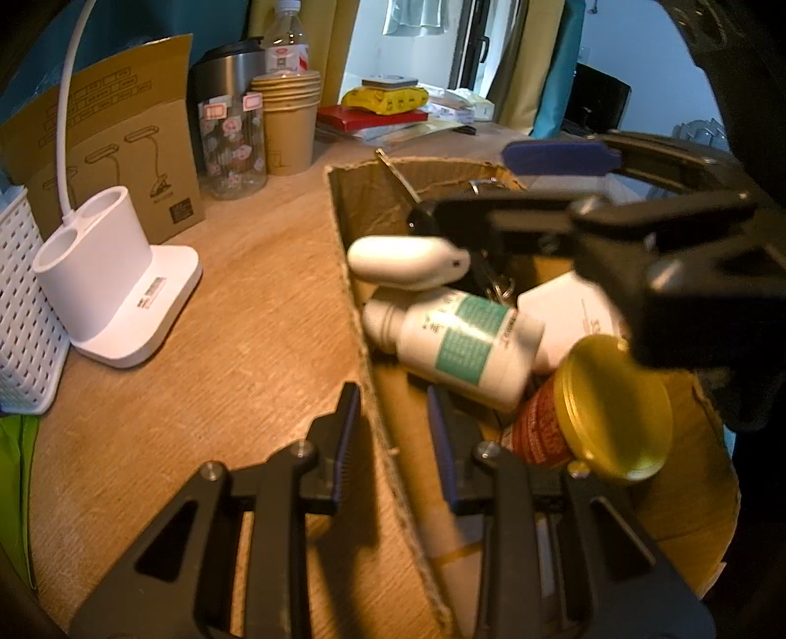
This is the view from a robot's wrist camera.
(1) Figure out the length of the thing at (405, 260). No need to be exact.
Solution: Approximately 53 millimetres.
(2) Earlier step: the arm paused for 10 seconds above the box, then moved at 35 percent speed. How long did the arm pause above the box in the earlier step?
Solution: The arm paused above the box for 10 seconds.
(3) Which lies at the greater depth: the thing at (405, 260) or the gold-lidded jar at (613, 408)?
Solution: The thing at (405, 260).
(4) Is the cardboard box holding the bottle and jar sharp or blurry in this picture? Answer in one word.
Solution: Sharp
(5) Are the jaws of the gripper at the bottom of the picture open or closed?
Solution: They are open.
(6) How broad is the thing at (405, 260)? No need to be exact.
Solution: Approximately 23 millimetres.
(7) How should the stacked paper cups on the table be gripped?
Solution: Grip them gently around the sides so the thin paper doesn't get crushed.
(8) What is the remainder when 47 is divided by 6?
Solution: The remainder is 5, because 6 times 7 is 42 and 47 minus 42 is 5.
